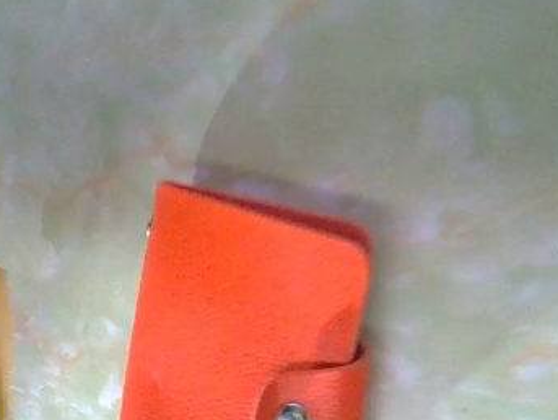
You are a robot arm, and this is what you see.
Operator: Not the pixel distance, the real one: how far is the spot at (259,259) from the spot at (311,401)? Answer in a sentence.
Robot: The estimated distance from the spot at (311,401) to the spot at (259,259) is 1.6 inches.
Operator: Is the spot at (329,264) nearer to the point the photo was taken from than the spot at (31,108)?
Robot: Yes.
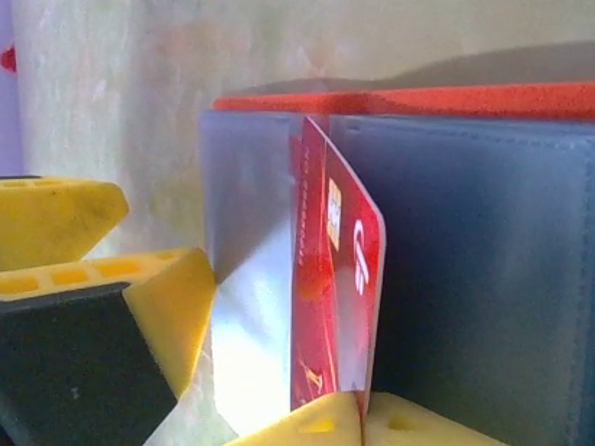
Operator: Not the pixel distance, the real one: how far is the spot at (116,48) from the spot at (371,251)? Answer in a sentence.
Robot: The estimated distance from the spot at (371,251) to the spot at (116,48) is 8.6 inches.
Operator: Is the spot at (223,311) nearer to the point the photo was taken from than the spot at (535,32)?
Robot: No.
